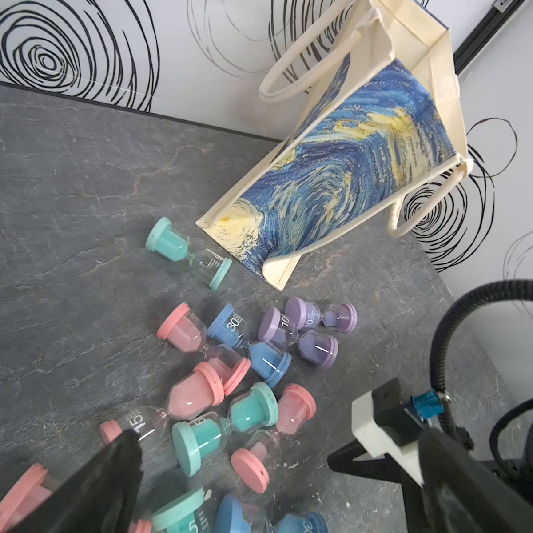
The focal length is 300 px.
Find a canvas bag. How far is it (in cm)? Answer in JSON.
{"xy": [377, 137], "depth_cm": 31.7}
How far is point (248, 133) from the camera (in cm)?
65.6
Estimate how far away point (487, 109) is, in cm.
66.2
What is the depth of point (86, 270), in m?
0.331
